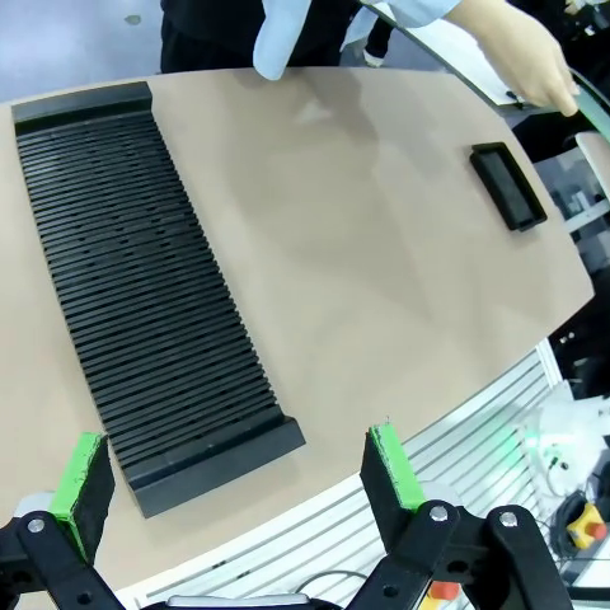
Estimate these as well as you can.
For a two-finger grasp, how wide is the rack? No need to be exact. Answer: 7 inches.
Estimate how far from the lens the rack is. No need to be exact. Answer: 19 inches.
